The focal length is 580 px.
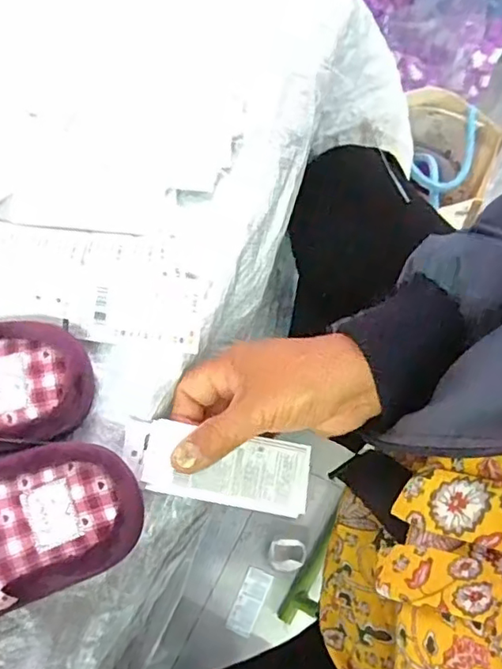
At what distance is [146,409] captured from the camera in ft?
1.168

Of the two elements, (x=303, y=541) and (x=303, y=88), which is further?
(x=303, y=541)

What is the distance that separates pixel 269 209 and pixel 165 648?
63.5cm

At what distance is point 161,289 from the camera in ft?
1.233

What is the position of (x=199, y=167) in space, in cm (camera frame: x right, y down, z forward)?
(-3.5, -10.8, 42.1)

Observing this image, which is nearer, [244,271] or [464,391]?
[464,391]

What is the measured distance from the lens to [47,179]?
0.410 meters

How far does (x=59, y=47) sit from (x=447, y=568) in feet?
1.392

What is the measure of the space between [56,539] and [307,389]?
6.29 inches

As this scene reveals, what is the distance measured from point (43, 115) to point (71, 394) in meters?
0.203

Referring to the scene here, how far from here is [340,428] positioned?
35.4 centimetres

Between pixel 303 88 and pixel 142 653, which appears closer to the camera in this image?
pixel 303 88

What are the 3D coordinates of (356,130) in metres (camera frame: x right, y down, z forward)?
(0.100, -0.185, 0.592)

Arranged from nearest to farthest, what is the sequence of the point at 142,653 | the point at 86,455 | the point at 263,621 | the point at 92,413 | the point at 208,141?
the point at 86,455, the point at 92,413, the point at 208,141, the point at 142,653, the point at 263,621

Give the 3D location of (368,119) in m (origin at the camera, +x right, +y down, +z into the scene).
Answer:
(0.109, -0.192, 0.584)

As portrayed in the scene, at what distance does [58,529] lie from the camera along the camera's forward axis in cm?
30.0

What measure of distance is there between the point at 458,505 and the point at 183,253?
24.3 centimetres

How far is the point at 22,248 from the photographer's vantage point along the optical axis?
1.268 feet

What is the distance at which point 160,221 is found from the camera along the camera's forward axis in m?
0.407

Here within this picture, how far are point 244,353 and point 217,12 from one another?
0.273m

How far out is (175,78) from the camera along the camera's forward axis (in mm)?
446

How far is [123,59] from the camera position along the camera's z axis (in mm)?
444

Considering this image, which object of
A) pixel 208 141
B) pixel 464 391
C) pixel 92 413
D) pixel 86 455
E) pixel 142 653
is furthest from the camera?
pixel 142 653
